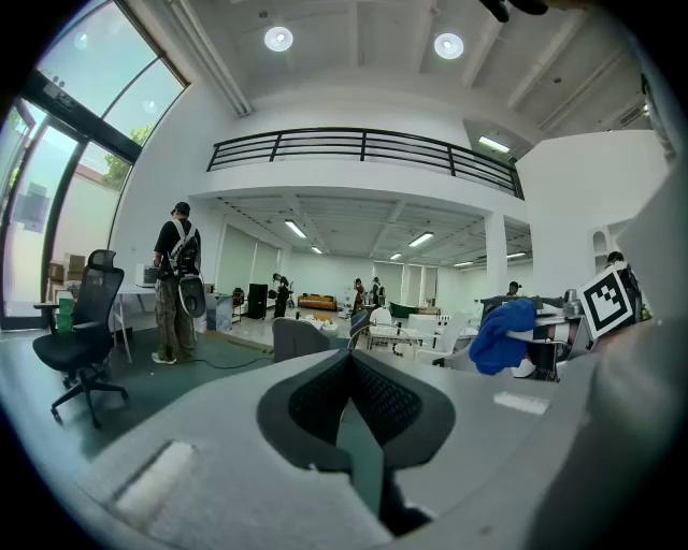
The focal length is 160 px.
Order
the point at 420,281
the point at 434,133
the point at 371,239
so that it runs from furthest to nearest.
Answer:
1. the point at 420,281
2. the point at 371,239
3. the point at 434,133

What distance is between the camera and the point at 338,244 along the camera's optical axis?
603.3cm

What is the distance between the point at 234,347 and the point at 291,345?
1.571 metres

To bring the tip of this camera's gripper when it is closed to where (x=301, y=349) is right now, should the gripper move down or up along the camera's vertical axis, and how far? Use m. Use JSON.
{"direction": "down", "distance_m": 0.477}

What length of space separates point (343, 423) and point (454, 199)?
286.0 cm

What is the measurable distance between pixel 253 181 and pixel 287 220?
1268 millimetres

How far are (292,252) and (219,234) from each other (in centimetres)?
328.9

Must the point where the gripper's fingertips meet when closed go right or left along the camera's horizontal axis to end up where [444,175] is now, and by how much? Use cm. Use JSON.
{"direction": "right", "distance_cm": 143.4}

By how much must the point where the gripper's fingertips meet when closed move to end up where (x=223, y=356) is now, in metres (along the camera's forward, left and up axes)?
(1.494, 1.531, -0.990)

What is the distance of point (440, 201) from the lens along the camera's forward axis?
6.580 ft

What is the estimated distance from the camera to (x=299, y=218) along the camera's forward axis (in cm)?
394.5

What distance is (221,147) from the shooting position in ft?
7.809

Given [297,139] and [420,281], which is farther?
[420,281]

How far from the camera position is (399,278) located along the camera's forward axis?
605.6 centimetres

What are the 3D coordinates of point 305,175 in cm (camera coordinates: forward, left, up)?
(204.7, 56.1, 135.5)

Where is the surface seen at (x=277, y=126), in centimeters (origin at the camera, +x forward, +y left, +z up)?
(237.9, 131.7, 283.5)

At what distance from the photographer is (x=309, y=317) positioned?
4060 mm

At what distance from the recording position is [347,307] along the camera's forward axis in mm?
6153

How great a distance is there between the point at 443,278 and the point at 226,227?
7.300m

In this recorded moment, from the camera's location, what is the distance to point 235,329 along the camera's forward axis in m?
3.302

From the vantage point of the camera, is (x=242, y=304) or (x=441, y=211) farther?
(x=242, y=304)

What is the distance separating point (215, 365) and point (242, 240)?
12.953 ft

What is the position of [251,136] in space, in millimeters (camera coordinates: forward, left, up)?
(2286, 1797, 2569)

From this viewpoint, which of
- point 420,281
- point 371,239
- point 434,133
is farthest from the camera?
point 420,281

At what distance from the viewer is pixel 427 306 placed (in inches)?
228.60

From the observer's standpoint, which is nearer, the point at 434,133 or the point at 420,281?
the point at 434,133

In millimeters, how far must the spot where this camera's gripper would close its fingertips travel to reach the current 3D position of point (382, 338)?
2019
